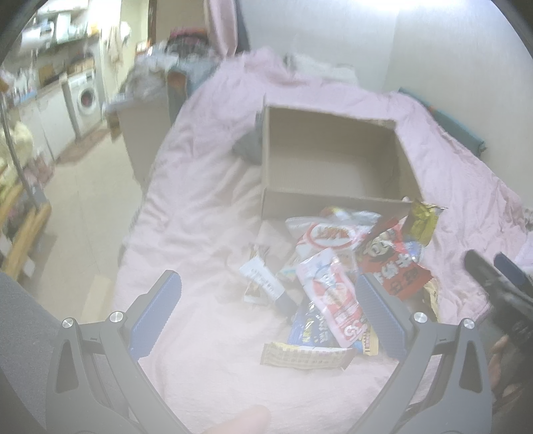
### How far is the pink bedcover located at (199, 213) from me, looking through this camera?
12.2 inches

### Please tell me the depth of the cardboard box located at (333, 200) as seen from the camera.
10.6 inches

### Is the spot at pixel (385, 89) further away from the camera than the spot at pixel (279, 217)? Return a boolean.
true

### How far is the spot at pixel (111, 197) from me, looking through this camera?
38.7 inches

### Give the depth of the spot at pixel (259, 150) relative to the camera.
16.9 inches

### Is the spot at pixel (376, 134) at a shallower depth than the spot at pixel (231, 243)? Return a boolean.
false

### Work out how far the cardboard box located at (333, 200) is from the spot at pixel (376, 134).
9.1 inches

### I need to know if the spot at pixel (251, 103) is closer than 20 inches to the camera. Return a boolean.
false

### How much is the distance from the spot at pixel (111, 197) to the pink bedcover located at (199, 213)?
42.6 inches

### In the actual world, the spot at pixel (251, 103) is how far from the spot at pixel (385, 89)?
65.0 inches

